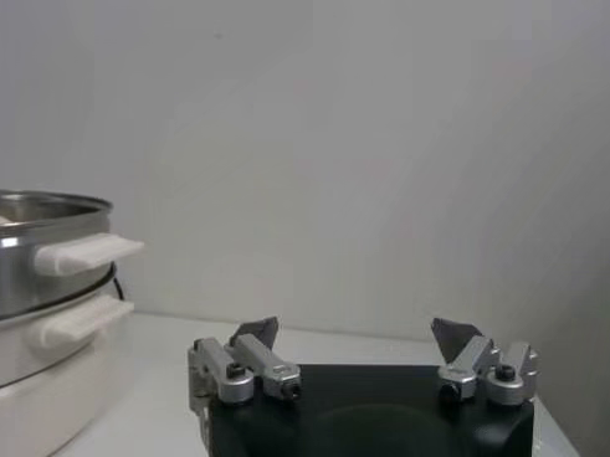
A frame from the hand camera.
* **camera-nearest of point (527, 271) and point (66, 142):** point (527, 271)
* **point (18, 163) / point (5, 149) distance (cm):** 3
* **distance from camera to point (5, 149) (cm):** 74
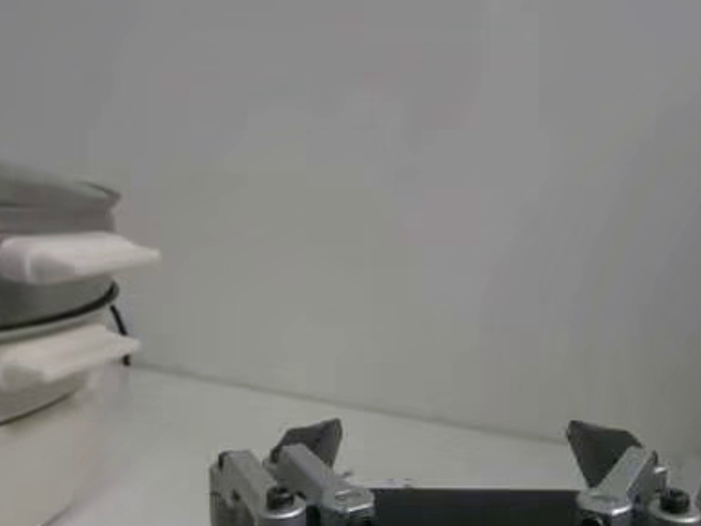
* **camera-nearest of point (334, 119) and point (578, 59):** point (578, 59)
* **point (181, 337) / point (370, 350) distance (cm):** 23
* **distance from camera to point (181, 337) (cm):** 73
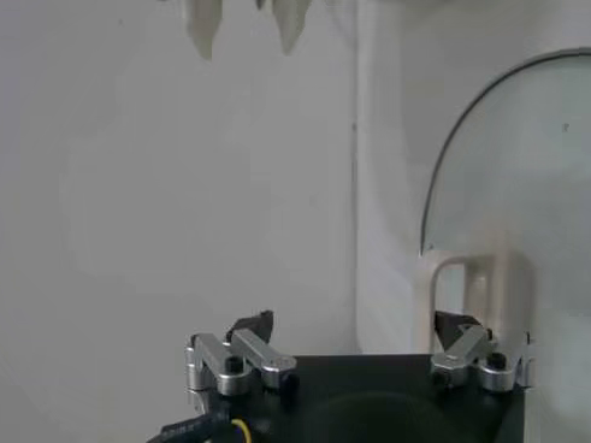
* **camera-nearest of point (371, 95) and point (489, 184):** point (489, 184)
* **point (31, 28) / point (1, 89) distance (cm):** 9
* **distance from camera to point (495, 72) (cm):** 25
